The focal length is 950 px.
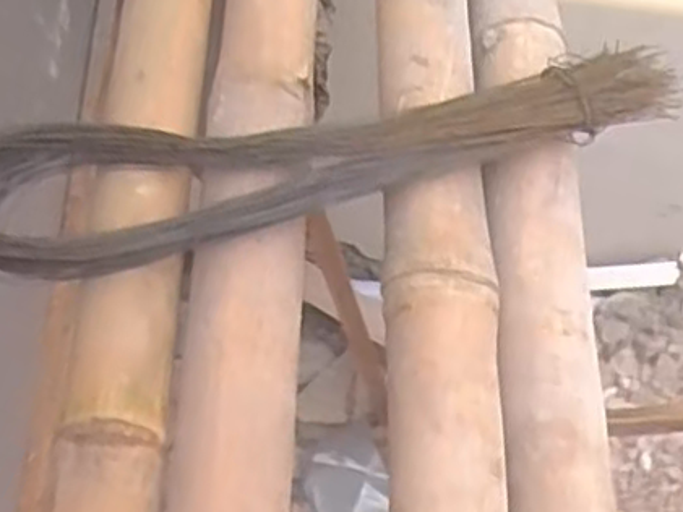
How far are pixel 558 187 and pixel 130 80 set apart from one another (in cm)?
25.7

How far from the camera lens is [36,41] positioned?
136.7cm

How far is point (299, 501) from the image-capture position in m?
0.951

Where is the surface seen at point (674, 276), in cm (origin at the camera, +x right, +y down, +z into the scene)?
(83.8, 5.1, 241.2)

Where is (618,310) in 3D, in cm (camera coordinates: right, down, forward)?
(71.6, 14.0, 246.9)

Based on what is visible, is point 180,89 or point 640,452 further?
point 640,452

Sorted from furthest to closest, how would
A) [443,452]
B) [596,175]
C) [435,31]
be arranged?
[596,175] → [435,31] → [443,452]

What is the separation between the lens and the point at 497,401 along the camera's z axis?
50.2cm

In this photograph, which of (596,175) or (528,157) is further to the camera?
(596,175)

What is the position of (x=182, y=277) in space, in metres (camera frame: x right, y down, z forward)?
(-0.086, 0.012, 0.517)

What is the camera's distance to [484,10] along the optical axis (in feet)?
1.987

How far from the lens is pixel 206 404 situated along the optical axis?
48.7cm

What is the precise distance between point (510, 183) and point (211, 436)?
226mm

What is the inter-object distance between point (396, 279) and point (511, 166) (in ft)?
0.345

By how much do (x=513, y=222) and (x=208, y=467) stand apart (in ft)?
0.727

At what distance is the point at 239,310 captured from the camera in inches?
19.94

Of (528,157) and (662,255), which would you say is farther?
(662,255)

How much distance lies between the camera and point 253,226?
51.7cm

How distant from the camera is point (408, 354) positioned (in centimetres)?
49.9

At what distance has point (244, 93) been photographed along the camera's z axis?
1.849ft

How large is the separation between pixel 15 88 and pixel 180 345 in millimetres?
934

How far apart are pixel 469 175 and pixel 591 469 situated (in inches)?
6.86

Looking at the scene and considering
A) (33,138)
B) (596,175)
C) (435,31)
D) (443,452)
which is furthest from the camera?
(596,175)
